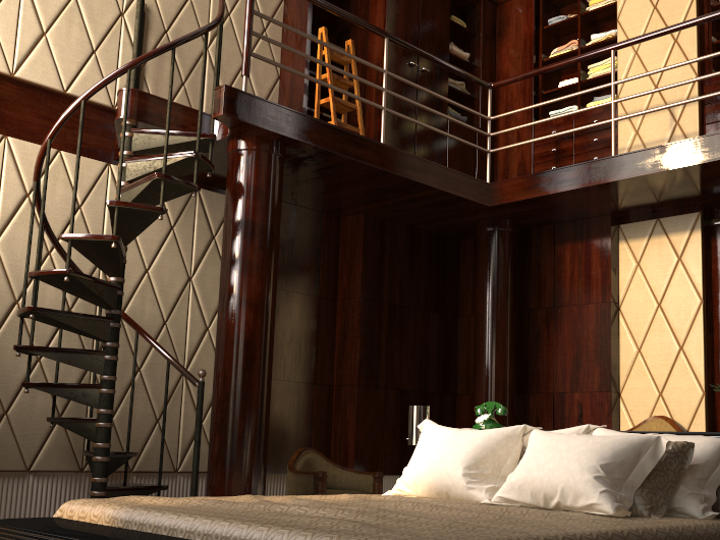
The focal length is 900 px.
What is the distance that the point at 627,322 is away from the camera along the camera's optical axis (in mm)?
6033

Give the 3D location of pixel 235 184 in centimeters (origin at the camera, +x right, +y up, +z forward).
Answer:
(-67, 46, 492)

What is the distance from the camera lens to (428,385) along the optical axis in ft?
21.9

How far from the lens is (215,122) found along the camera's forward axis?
508 cm

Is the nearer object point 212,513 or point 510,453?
point 212,513

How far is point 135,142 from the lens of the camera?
4792 millimetres

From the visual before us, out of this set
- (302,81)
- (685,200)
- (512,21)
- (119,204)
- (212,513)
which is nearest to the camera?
(212,513)

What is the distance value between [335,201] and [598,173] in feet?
5.75

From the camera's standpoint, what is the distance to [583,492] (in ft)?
8.90

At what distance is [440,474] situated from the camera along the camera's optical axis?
10.4 feet

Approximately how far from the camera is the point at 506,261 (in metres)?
6.38

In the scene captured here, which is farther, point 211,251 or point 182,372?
point 211,251

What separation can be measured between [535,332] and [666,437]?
3.37 metres

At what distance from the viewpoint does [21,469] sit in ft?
15.7

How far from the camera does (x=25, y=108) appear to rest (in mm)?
5133

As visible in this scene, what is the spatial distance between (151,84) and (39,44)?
704 millimetres

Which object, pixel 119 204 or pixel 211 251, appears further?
pixel 211 251

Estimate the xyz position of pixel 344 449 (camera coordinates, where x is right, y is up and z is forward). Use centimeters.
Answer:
(-10, -123, 616)

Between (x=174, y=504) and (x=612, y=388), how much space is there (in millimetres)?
3986

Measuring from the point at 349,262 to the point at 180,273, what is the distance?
1.33m

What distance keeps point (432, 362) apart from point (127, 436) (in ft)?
8.39

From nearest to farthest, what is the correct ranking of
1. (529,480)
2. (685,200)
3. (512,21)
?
(529,480), (685,200), (512,21)

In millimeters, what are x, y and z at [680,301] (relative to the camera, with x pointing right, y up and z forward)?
(2081, -201, 5782)
